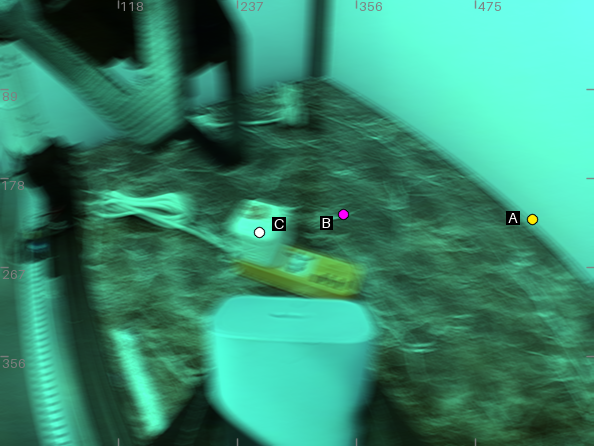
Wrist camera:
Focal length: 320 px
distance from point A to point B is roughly 0.396 m
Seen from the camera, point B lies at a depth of 0.503 m.
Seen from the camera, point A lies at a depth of 0.504 m.
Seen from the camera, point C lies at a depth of 0.357 m.
